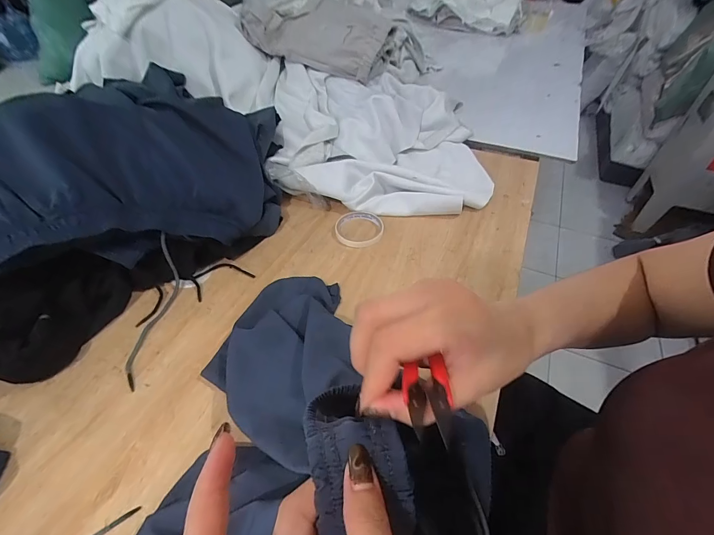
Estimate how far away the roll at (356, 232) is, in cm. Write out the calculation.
Edges: (334, 229), (383, 229)
Actual size: about 9.0 cm
Size in pixels = 383 - 334 = 49 px
Focal length: about 340 px
Depth = focal length * actual size / size in pixels = 340 * 9.0 / 49 = 62.4 cm
